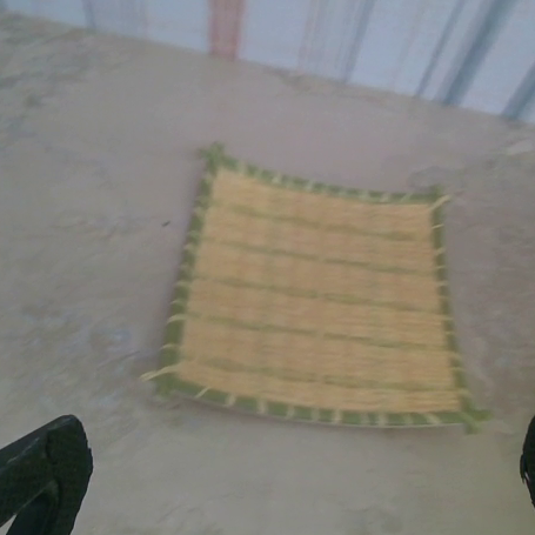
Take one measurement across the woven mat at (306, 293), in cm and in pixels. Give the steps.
Physical span ≈ 21.2 cm
Edge pixels: (180, 267), (451, 323)
Span in the image = sqrt((451 - 180)^2 + (323 - 267)^2) = 277 px
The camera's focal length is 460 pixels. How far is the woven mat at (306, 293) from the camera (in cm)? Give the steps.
Depth = focal length * physical span / span in the image = 460 * 21.2 / 277 = 35.2 cm
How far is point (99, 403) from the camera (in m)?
0.282
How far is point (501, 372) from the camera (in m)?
0.355
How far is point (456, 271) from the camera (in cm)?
40.2
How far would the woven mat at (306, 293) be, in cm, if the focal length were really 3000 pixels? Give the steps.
Depth = focal length * physical span / span in the image = 3000 * 21.2 / 277 = 229.6 cm
